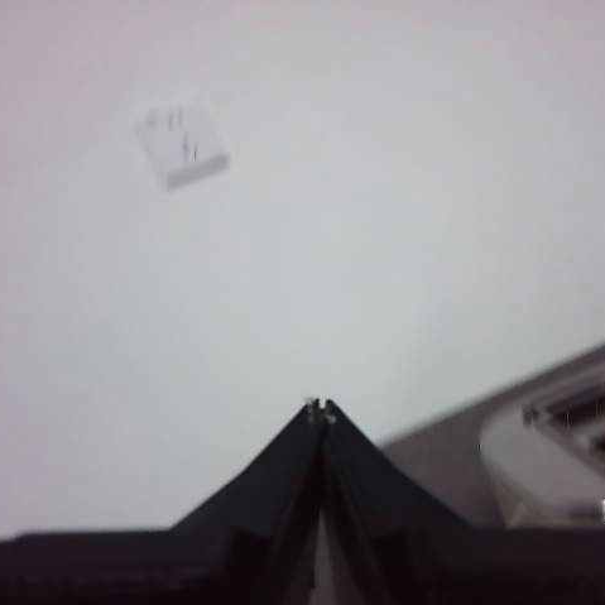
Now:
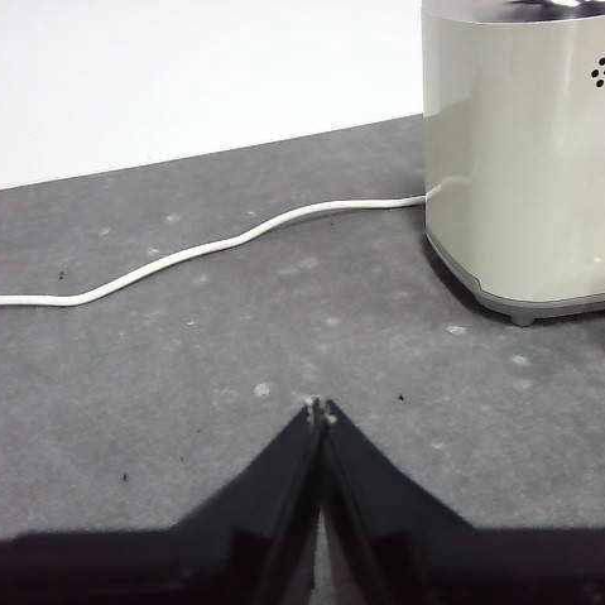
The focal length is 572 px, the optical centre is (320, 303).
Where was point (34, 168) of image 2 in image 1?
hidden
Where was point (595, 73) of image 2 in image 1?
out of view
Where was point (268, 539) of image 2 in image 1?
on the gripper
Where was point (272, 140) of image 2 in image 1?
hidden
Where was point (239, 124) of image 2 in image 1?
hidden
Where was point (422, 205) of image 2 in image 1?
hidden
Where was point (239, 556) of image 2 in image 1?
on the gripper
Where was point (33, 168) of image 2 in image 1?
hidden
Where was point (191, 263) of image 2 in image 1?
out of view
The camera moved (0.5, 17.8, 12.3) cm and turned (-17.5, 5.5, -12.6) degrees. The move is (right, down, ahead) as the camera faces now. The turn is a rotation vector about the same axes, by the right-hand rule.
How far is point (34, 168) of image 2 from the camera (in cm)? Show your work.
Same point in image 1: hidden, so can't triangulate
Depth by eye ≈ 70.1 cm
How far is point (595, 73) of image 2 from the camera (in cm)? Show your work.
Same point in image 1: out of view, so can't triangulate
Depth by eye ≈ 25.7 cm
